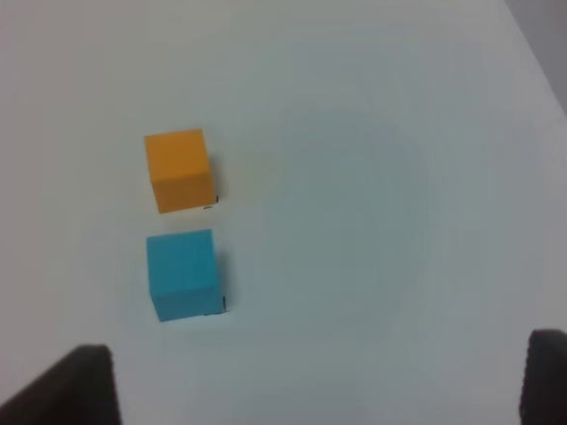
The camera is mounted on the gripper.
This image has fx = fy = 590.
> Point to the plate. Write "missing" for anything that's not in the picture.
missing
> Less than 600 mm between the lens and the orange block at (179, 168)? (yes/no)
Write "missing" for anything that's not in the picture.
yes
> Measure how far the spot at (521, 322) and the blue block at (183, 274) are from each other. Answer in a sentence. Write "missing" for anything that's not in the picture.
I'd say 221 mm.
